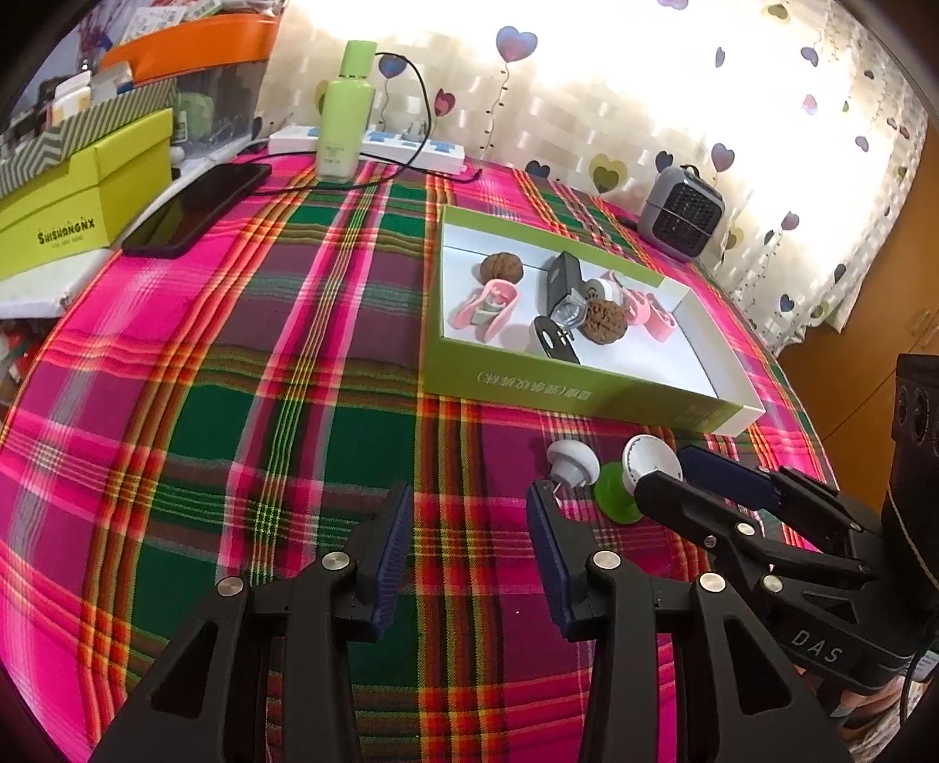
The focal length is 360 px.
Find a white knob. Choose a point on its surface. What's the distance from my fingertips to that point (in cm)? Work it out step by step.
Where the fingertips would meet: pixel (468, 493), depth ≈ 13.1 cm
White knob: pixel (575, 465), depth ≈ 14.6 cm
Ahead = object depth − fingertip depth = 14.6 − 13.1 = 1.5 cm
Right of the fingertips ≈ 4.5 cm
Down from the fingertips ≈ -0.7 cm
Straight-line distance = √(ahead² + right² + down²) = √(1.5² + 4.5² + (-0.7)²) = 4.8 cm
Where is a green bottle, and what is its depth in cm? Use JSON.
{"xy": [347, 104], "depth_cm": 23.5}
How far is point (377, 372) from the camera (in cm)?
17.0
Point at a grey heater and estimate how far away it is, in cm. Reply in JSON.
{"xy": [682, 210], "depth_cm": 39.5}
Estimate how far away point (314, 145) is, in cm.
33.3
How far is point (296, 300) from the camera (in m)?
0.186
